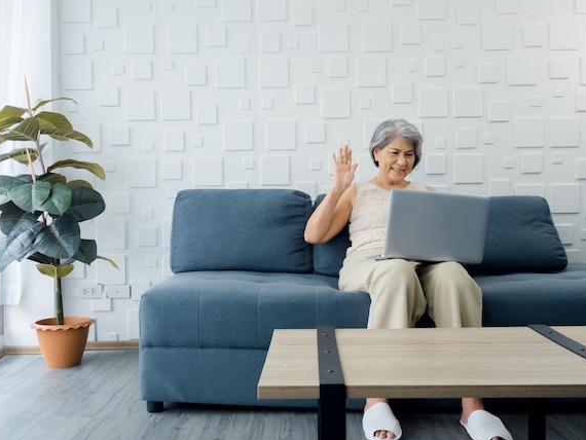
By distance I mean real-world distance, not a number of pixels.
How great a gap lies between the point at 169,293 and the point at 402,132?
47.0 inches

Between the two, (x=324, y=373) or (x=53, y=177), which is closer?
(x=324, y=373)

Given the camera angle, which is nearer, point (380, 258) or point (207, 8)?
point (380, 258)

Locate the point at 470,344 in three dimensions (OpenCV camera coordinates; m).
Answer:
(0.44, 0.31, 1.39)

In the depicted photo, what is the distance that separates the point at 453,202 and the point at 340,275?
64 cm

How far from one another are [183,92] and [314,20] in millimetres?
810

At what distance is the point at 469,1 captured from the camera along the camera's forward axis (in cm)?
304

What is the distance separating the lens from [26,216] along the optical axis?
2.73m

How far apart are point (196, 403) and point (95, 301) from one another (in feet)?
3.87

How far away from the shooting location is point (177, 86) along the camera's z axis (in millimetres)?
3097

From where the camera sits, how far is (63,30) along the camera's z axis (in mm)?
3101

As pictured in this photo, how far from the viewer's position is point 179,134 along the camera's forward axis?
3.10 m

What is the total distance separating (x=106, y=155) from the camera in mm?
3107

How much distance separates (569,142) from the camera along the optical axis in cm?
305

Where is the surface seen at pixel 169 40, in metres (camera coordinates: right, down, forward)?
(-0.68, -0.98, 3.08)

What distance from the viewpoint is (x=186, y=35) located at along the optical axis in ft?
10.1

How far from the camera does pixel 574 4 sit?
3.04m

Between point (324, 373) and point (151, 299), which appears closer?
point (324, 373)

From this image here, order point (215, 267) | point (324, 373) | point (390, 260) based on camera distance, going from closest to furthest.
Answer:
point (324, 373) < point (390, 260) < point (215, 267)

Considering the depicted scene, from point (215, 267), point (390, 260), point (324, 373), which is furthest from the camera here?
point (215, 267)

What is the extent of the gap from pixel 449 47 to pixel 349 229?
1.21 meters

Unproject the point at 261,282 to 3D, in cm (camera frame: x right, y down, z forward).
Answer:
(-13, 26, 239)

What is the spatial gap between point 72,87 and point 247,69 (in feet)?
3.18
